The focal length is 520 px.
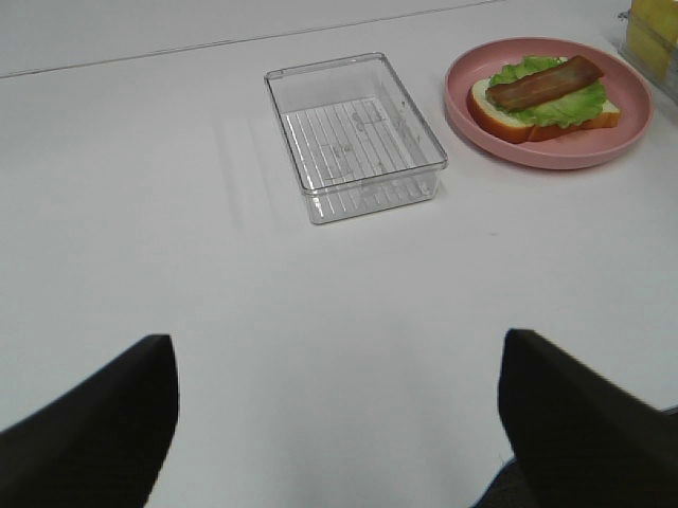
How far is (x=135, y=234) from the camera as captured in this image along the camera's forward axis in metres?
0.472

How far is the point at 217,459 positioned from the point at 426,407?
0.143 metres

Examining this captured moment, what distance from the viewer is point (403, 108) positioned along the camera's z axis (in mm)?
530

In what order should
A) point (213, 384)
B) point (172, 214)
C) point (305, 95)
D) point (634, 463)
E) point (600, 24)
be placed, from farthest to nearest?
point (600, 24), point (305, 95), point (172, 214), point (213, 384), point (634, 463)

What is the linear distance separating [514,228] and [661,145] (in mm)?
202

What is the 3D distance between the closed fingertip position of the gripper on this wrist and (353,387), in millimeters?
265

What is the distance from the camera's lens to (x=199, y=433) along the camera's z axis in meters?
0.354

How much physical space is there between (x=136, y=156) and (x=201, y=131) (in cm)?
7.2

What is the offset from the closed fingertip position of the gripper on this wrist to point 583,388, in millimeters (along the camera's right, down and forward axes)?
(42, -5, -31)

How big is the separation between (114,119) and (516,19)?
0.525m

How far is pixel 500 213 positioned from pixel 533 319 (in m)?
0.112

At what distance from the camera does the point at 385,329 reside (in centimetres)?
40.3

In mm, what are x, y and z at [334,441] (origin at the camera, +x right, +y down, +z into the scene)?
(-2, 140, 349)

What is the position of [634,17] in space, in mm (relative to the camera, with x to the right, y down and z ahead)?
(344, -248, 611)

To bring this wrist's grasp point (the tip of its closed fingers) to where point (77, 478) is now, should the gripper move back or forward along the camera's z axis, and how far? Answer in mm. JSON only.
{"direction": "back", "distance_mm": 44}

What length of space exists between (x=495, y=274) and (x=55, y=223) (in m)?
0.394

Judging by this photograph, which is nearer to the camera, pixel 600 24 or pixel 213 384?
pixel 213 384

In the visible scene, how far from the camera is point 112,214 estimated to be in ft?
1.603

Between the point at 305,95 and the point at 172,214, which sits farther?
the point at 305,95

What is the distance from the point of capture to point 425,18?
28.06 inches

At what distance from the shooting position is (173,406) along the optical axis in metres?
0.117

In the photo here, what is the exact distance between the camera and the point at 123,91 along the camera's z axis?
61.6 centimetres

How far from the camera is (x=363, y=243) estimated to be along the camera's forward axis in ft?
1.509

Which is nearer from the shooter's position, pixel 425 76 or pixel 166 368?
pixel 166 368

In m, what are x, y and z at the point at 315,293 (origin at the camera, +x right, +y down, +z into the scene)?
(-0.018, 0.052, 0.427)

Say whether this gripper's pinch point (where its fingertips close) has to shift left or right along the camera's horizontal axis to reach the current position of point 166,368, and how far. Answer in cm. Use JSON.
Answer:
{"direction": "left", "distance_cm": 3.6}

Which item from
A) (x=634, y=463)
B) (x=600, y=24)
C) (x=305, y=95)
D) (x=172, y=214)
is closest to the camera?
(x=634, y=463)
